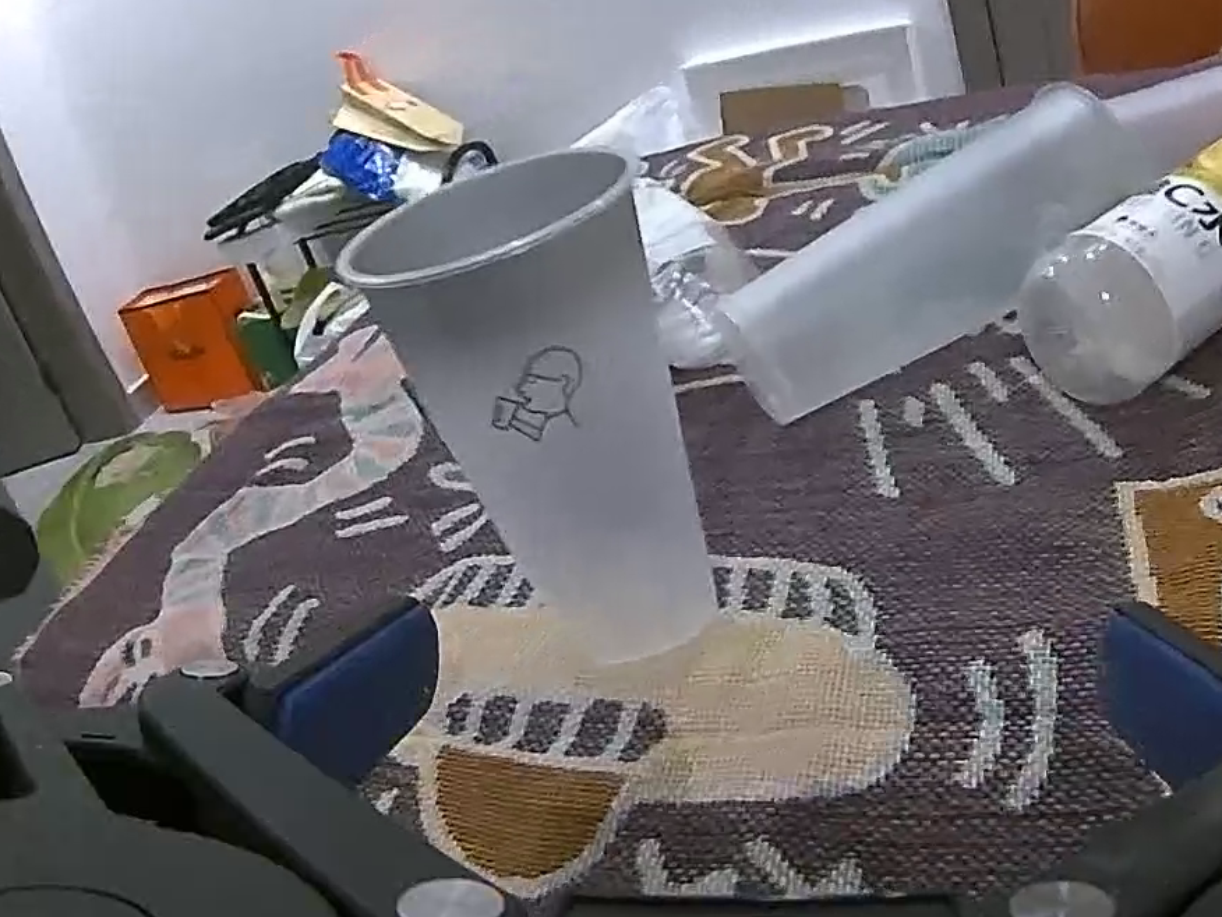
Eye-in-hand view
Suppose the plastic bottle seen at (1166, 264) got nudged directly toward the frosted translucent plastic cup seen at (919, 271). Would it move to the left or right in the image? left
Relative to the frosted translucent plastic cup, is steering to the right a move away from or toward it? toward
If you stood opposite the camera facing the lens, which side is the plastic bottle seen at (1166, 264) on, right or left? left
